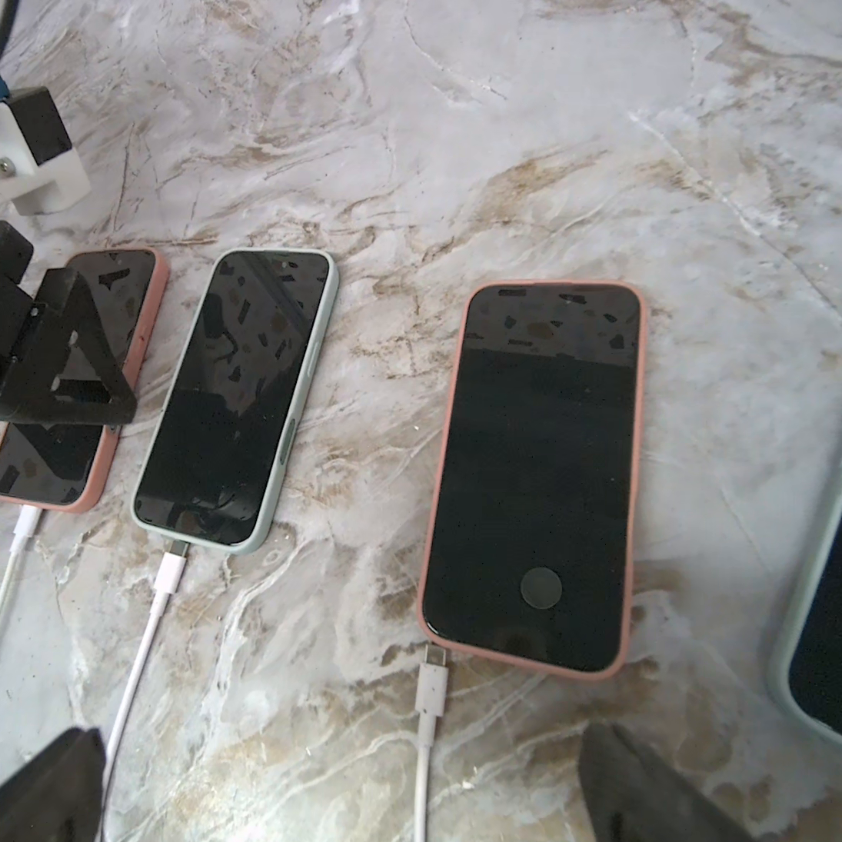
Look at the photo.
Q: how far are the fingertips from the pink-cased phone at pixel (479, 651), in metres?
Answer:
0.10
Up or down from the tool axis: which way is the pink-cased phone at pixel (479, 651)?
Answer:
down
